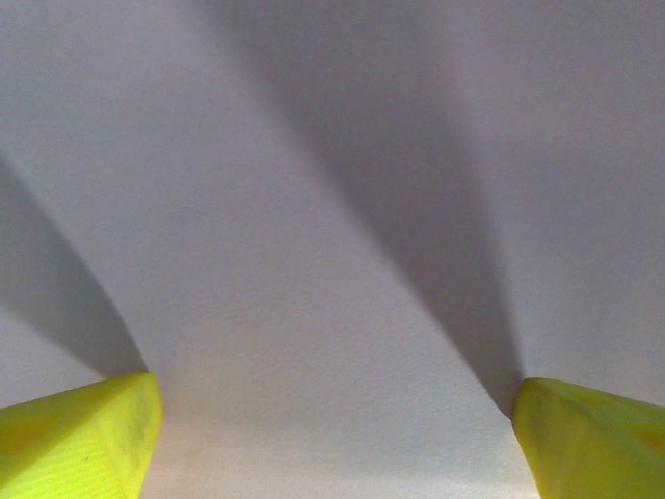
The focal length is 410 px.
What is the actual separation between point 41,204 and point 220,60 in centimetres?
5.2

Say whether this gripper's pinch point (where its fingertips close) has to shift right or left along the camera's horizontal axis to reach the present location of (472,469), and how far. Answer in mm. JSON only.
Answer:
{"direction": "right", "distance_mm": 31}

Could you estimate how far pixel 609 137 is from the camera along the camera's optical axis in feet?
0.270

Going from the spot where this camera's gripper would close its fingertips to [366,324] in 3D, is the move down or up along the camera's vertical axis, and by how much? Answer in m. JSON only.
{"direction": "up", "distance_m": 0.017}

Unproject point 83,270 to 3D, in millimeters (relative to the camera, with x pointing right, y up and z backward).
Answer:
(-57, -5, -92)

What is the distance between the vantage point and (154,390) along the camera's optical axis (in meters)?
0.091

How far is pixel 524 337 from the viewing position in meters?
0.089

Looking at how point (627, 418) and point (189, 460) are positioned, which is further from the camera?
point (189, 460)

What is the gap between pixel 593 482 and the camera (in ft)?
0.220

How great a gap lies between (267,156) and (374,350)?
0.160 feet

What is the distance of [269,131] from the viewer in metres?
0.086

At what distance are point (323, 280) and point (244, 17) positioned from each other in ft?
0.189

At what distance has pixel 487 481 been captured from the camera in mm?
94

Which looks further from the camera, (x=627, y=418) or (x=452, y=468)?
(x=452, y=468)

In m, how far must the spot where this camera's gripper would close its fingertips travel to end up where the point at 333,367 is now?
0.008

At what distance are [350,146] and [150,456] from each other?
0.082 metres

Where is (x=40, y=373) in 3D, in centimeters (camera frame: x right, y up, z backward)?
(-7.0, -3.0, -9.6)

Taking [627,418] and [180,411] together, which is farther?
[180,411]

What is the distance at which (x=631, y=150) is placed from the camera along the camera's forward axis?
8.2 cm

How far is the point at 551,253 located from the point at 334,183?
49 millimetres

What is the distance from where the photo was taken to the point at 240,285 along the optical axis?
0.297 feet

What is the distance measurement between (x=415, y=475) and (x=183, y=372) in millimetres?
59

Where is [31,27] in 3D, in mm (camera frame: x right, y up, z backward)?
(-64, 47, -86)

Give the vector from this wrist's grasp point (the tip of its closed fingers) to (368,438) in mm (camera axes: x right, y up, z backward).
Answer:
(7, -10, -1)

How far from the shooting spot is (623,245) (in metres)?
0.085
